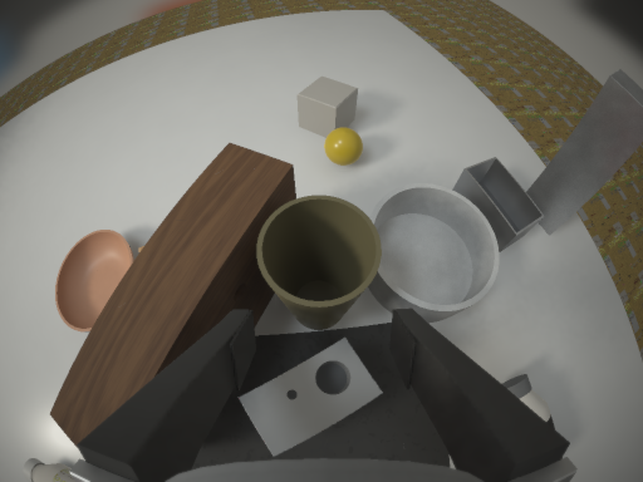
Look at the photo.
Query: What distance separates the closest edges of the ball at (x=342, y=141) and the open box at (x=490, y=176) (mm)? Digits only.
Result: 109
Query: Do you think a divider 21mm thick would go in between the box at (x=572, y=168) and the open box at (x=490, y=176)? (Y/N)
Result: Y
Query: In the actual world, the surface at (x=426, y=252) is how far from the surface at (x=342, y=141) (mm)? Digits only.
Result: 141
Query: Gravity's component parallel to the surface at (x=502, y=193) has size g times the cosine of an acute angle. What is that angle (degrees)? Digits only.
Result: 1
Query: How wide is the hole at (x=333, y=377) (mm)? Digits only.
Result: 20
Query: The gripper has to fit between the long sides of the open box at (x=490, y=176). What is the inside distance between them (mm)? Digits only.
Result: 52
